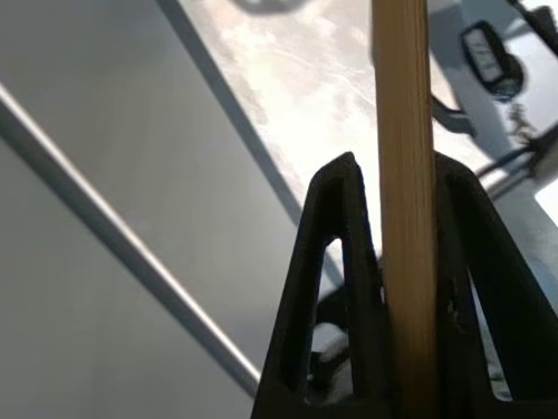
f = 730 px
Q: How far from the camera would you say point (x=280, y=212) is?
Options: 26.3 centimetres | 187.1 centimetres | 97.3 centimetres | 50.6 centimetres
A: 97.3 centimetres
Q: How far from the camera would you say point (x=288, y=0) is?
Options: 45.1 centimetres | 175.5 centimetres | 89.0 centimetres | 346.2 centimetres
A: 89.0 centimetres
Q: How far from the camera would you say point (x=263, y=50) is?
Options: 345.8 centimetres | 48.6 centimetres | 93.5 centimetres | 179.8 centimetres
A: 93.5 centimetres
Q: How far from the camera would you say point (x=548, y=244) is?
Options: 40.0 centimetres | 66.9 centimetres
A: 40.0 centimetres
Q: How far from the camera would you say point (x=335, y=18) is?
Options: 91.5 centimetres | 41.9 centimetres
A: 91.5 centimetres
Q: How far from the camera would you say point (x=332, y=75) is?
Options: 229.0 centimetres | 149.4 centimetres | 97.5 centimetres | 63.6 centimetres
A: 97.5 centimetres
